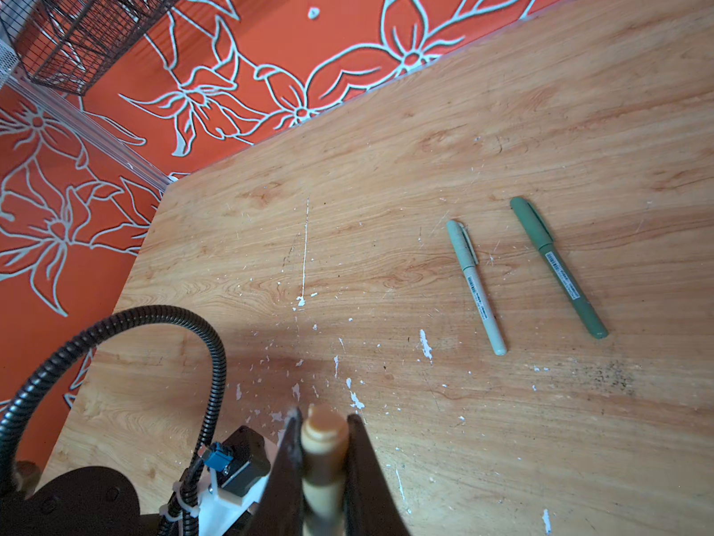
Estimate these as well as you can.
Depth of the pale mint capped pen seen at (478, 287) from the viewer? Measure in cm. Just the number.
30.1
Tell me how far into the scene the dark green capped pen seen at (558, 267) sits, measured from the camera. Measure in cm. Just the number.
27.8
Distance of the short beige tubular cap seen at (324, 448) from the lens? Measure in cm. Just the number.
7.5
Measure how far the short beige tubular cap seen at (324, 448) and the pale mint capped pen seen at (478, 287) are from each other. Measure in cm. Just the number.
25.8
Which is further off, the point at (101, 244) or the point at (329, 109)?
point at (101, 244)
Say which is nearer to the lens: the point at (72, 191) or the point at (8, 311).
point at (8, 311)
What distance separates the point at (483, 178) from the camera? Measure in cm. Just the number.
35.9
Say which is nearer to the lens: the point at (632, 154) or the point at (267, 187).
point at (632, 154)
